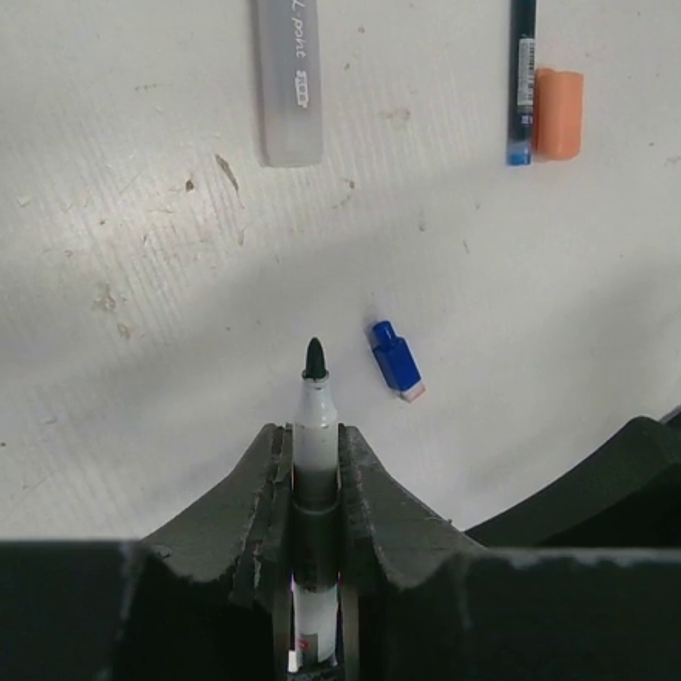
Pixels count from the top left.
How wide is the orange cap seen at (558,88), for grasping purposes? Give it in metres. 0.022
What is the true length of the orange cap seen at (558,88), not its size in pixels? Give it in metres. 0.041
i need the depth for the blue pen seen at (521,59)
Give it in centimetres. 28.9
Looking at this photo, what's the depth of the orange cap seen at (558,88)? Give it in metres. 0.291
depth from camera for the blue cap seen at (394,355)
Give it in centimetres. 27.8
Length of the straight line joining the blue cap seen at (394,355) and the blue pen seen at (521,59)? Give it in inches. 6.2
